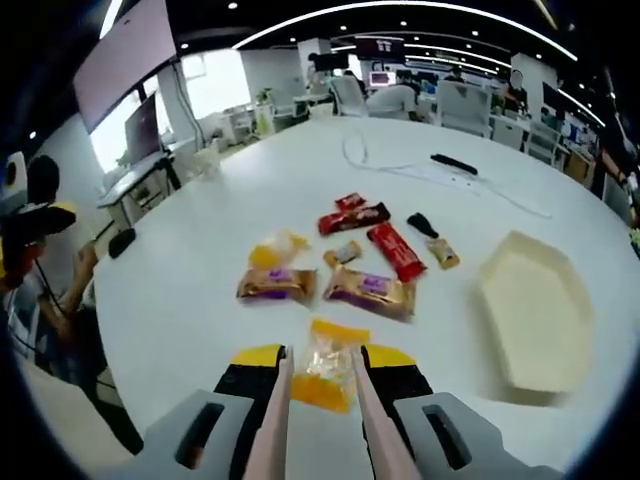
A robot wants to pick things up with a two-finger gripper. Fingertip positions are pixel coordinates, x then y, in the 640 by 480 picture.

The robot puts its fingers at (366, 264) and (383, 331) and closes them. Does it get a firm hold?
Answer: Yes

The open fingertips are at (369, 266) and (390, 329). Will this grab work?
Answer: Yes

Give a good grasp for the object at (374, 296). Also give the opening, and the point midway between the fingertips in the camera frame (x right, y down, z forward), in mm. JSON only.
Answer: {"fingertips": [[372, 266], [422, 247]], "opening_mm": 68, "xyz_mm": [84, 10, 227]}

